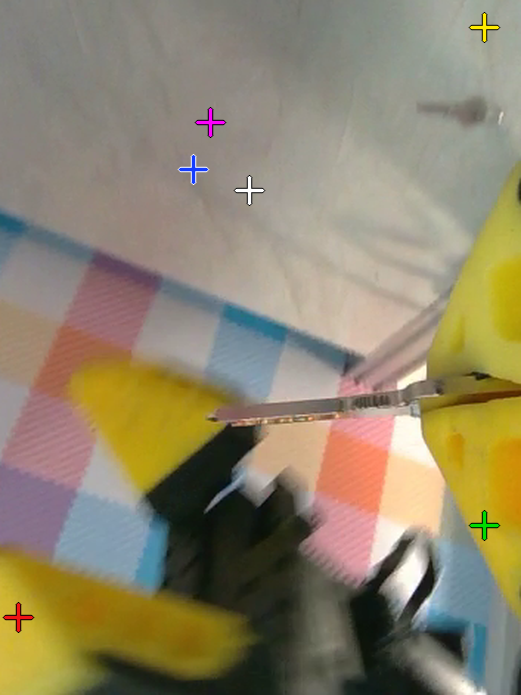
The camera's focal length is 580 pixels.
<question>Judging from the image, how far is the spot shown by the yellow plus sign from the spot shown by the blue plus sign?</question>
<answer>Straight line: 24.4 centimetres.</answer>
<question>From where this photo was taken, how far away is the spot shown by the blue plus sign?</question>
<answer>I'd estimate 51.1 centimetres.</answer>
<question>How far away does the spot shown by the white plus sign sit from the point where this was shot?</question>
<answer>Estimated at 51.5 centimetres.</answer>
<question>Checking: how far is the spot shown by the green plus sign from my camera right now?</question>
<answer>Estimated at 7.1 centimetres.</answer>
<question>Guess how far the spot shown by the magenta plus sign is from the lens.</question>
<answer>It's roughly 46.4 centimetres from the lens.</answer>
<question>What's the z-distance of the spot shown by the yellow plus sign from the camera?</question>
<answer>Estimated at 35.6 centimetres.</answer>
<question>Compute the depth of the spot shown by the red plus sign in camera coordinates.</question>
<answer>About 11.6 centimetres from the camera.</answer>
